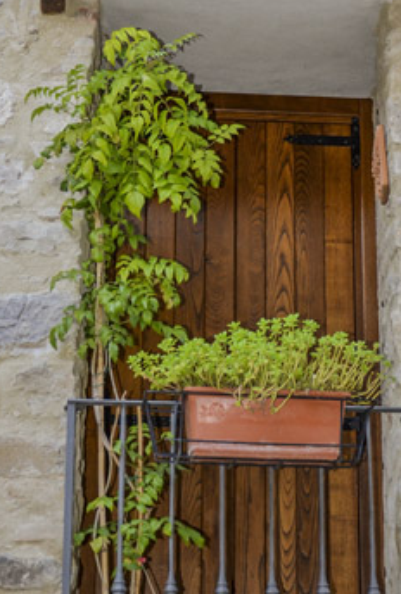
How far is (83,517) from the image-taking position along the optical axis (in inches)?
153

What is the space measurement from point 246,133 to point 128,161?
0.90 metres

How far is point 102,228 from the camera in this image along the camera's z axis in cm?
384

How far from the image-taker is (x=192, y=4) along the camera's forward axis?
4163 millimetres

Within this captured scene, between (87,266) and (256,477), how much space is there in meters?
0.92

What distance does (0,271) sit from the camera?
151 inches

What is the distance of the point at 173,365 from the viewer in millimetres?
3399

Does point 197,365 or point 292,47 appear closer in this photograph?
point 197,365

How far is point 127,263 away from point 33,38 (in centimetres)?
76

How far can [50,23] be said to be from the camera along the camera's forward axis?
4055 millimetres

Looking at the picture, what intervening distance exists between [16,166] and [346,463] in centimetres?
132

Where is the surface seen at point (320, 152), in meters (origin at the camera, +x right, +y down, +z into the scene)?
(0.42, -0.51, 4.62)

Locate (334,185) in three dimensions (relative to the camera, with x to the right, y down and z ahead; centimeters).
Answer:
(47, -39, 458)

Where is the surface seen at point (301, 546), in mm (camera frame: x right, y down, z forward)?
(323, 798, 4210)

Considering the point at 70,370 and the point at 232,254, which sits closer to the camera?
the point at 70,370

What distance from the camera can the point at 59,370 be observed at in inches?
147

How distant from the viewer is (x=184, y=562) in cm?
417

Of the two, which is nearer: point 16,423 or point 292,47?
point 16,423

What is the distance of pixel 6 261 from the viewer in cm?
385

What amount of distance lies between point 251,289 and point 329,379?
103 cm

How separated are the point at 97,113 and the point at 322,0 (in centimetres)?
88
